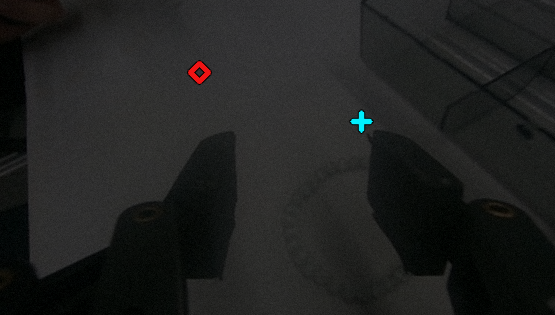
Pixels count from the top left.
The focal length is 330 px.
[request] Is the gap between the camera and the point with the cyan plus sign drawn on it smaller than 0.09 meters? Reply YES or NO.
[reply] NO.
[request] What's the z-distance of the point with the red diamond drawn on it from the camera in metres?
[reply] 0.215
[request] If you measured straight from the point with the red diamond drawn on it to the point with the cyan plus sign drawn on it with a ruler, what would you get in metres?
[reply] 0.113
